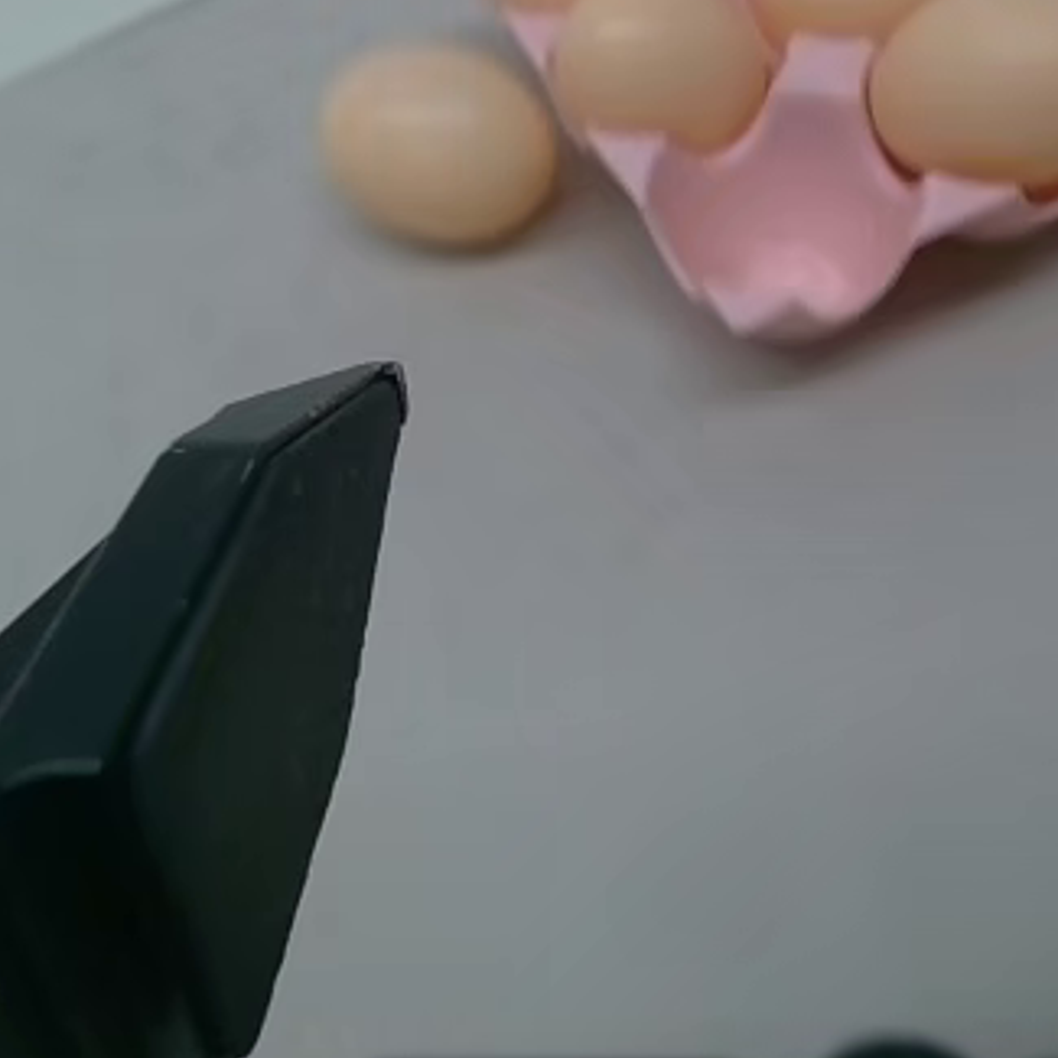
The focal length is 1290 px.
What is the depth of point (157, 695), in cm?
6.1
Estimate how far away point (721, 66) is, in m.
0.243
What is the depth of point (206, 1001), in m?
0.066
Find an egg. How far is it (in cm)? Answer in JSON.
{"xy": [437, 144], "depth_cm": 24.4}
